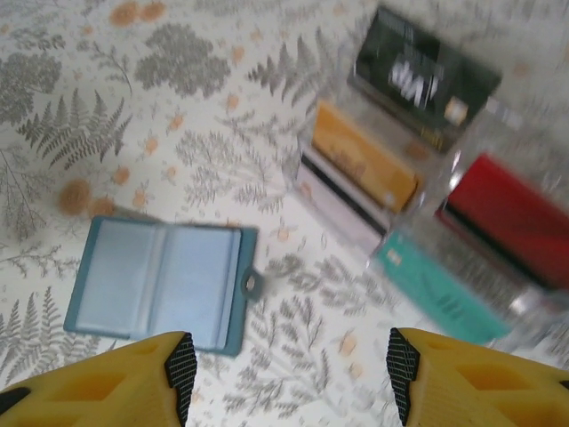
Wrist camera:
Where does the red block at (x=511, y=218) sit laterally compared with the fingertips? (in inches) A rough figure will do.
That's 5 inches to the right.

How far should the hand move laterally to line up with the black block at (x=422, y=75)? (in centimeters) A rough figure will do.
Roughly 8 centimeters to the right.

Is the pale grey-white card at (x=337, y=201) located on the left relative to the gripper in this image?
No.

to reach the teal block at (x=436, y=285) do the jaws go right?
Yes.

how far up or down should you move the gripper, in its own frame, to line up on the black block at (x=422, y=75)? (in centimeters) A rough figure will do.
Move the gripper 6 centimeters up.

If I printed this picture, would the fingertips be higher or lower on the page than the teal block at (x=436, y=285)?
The fingertips are lower in the picture.

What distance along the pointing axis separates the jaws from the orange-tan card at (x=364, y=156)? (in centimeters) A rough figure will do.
Approximately 15 centimeters.

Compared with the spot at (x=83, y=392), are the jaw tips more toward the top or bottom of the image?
The jaw tips are closer to the top edge than the spot at (x=83, y=392).

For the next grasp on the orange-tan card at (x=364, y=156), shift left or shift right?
Right, no doubt.

